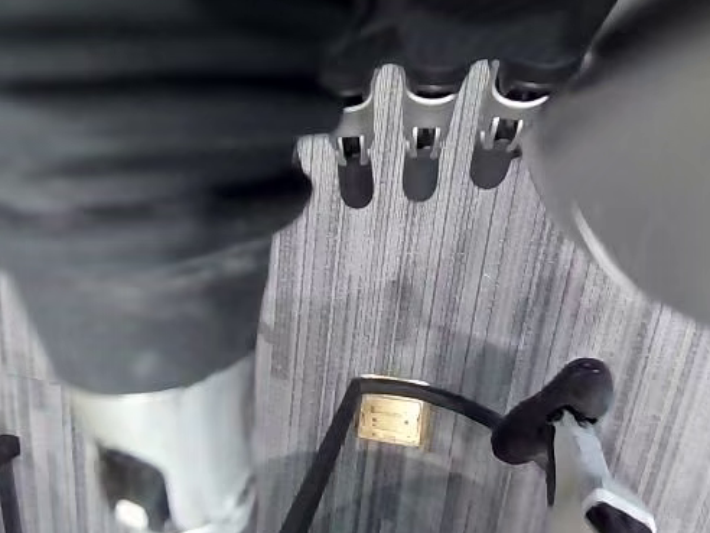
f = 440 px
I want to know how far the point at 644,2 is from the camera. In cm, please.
7.8 cm

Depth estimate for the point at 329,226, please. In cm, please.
65.6 cm

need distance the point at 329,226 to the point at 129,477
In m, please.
0.594 m

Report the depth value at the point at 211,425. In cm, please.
6.9 cm

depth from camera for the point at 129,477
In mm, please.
69 mm

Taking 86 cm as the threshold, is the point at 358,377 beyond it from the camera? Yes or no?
No

